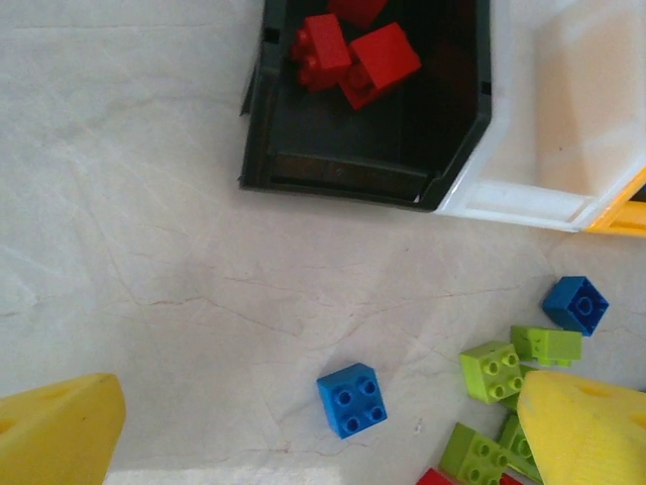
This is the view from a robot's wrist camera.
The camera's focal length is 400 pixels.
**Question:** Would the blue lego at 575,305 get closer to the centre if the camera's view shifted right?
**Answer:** yes

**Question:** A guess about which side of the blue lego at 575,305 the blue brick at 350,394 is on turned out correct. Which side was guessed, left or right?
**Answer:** left

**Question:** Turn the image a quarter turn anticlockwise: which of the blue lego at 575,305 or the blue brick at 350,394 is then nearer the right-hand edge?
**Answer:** the blue brick

